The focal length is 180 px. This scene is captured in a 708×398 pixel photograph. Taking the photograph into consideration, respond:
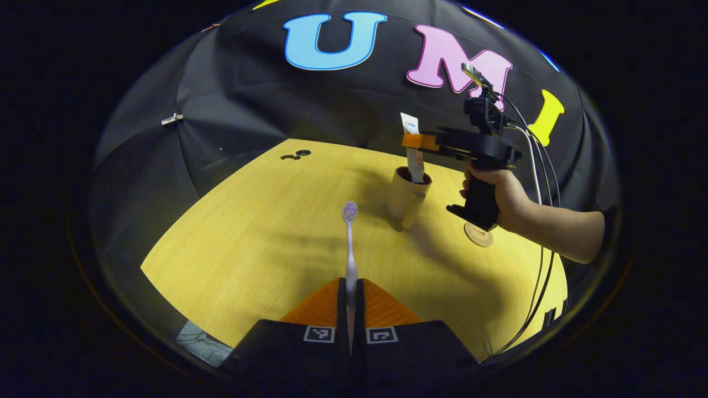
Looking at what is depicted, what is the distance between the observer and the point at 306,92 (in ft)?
1.756

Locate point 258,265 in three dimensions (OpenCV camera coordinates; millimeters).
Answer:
(-152, 115, 238)

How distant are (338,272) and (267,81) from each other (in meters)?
0.763

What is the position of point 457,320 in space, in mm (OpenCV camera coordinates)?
(167, 217, 184)

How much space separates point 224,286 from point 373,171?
0.523 metres

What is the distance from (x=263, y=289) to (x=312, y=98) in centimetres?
69.4

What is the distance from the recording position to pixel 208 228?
269mm

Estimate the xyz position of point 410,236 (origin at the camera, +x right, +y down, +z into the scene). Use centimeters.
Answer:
(11.4, 7.8, 33.9)

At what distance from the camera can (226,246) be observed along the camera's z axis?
0.250 metres

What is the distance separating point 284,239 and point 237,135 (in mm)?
568

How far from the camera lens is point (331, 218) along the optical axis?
0.355 m

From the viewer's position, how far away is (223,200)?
1.123 feet

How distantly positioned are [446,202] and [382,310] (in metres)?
0.456

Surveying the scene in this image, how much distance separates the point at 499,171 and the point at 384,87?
0.531 metres

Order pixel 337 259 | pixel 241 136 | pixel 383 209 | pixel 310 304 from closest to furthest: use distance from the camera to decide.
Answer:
pixel 310 304
pixel 337 259
pixel 383 209
pixel 241 136

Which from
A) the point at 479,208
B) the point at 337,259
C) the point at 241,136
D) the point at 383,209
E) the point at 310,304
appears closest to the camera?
the point at 310,304

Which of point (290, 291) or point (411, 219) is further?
point (411, 219)

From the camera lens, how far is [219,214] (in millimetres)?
305

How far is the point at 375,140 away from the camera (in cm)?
66.9

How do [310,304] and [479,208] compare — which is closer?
[310,304]

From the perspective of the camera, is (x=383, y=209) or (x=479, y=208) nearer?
(x=479, y=208)

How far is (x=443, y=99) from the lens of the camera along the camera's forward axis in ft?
1.529

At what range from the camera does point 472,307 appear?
0.662 ft
